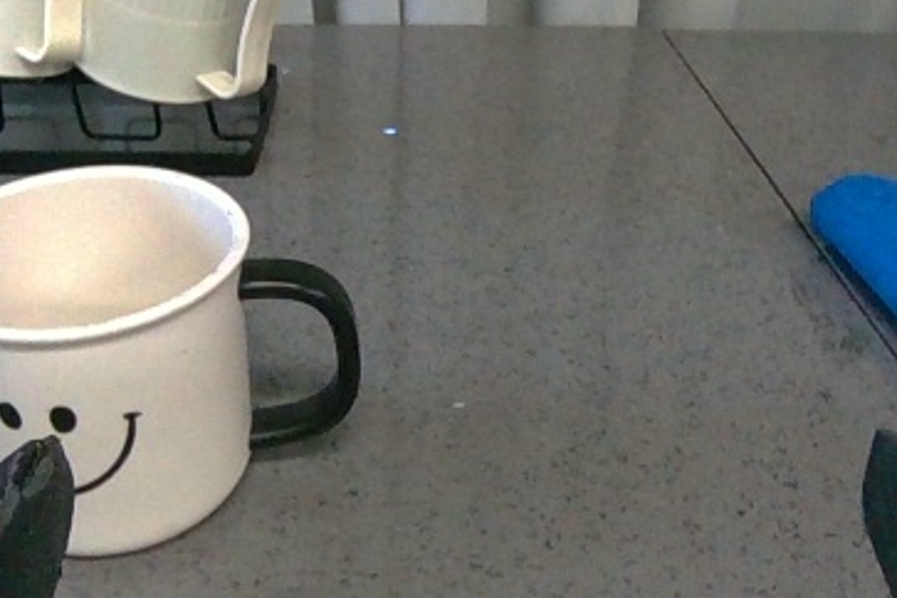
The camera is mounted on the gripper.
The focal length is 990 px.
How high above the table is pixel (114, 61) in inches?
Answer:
2.7 inches.
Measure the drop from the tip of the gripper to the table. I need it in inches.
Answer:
6.2 inches.
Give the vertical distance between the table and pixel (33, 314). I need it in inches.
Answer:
1.8 inches.
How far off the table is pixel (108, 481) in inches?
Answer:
1.4 inches.
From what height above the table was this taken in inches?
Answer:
8.9 inches.
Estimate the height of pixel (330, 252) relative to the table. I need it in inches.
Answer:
0.0 inches.
